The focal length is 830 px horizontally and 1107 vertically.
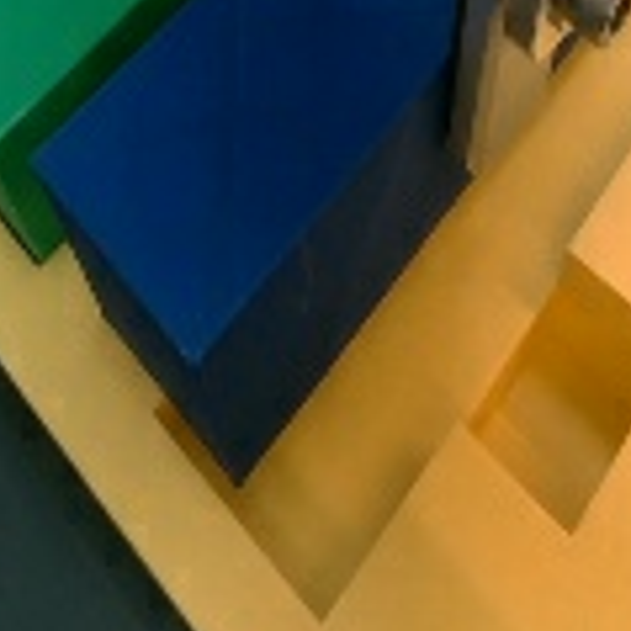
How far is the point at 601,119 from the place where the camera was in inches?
6.78

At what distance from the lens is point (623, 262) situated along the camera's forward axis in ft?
0.49

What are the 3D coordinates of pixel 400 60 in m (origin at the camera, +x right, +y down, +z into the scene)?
(0.013, -0.029, 0.122)

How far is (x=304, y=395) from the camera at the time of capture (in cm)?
14.3

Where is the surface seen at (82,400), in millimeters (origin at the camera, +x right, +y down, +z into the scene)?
(-41, 11, 149)

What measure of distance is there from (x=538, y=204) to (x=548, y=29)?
6.1 cm

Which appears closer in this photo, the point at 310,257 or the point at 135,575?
the point at 310,257

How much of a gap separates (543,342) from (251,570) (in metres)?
0.07

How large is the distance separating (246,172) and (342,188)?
0.01 metres

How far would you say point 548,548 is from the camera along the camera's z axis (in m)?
0.13

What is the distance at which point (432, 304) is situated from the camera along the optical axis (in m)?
0.16

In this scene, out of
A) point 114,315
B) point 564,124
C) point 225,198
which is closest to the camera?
point 225,198

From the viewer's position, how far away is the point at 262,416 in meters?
0.13

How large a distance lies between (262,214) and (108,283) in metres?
0.03

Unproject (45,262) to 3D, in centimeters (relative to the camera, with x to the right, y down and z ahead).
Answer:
(-5.1, -0.8, 15.9)

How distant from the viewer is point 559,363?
0.17 m

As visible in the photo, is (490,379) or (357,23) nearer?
(357,23)

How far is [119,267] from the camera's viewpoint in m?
0.11

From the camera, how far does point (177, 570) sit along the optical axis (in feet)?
0.45

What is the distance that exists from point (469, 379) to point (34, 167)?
0.08 m

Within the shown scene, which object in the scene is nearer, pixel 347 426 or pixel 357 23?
pixel 357 23

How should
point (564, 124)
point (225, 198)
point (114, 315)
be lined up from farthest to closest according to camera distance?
point (564, 124) → point (114, 315) → point (225, 198)
